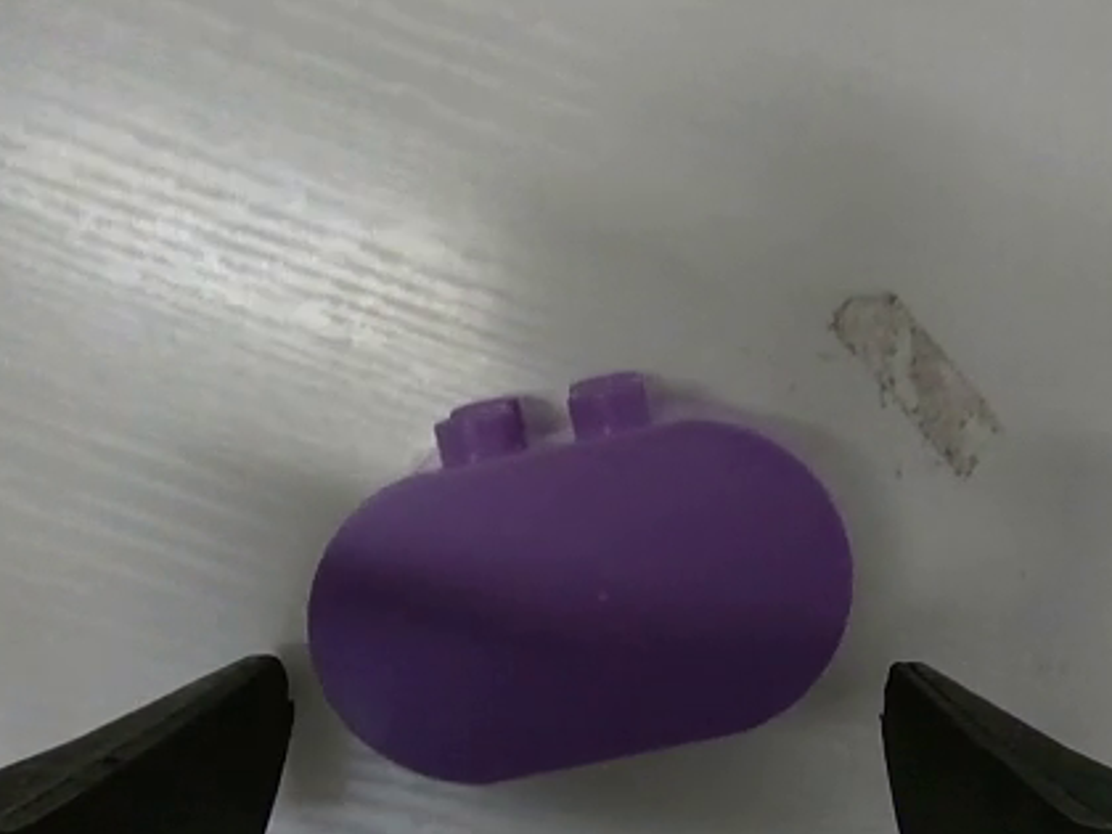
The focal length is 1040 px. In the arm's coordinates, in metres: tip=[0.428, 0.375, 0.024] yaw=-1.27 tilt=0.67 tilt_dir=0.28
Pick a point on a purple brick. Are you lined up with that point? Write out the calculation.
Purple brick: at (586, 597)
Where the gripper would land if lowered vertically: (581, 684)
Error right in the picture ≈ 0.002 m
Error up in the picture ≈ 0.019 m
Picture right, in the arm's axes = (cos(yaw), sin(yaw)) = (cos(-1.27), sin(-1.27)) = (0.296, -0.955)
Picture up, in the arm's axes = (-sin(yaw), cos(yaw)) = (0.955, 0.296)
Move = error right × picture right + error up × picture up = 0.002 × (0.296, -0.955) + 0.019 × (0.955, 0.296) = (0.019, 0.004) m
Target = tip + move = (0.428, 0.375) + (0.019, 0.004) = (0.447, 0.379) m
Length of the move = √(0.019² + 0.004²) = 0.019 m
Lined up (within 0.02 m)? 0.019 < 0.02, so yes
